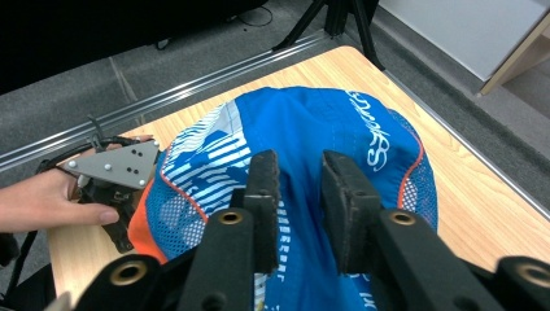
lens-to-point (36,115) distance ... 127cm
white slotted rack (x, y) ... can't see any white slotted rack
straight-line distance point (17,91) to point (169,77) ... 71cm
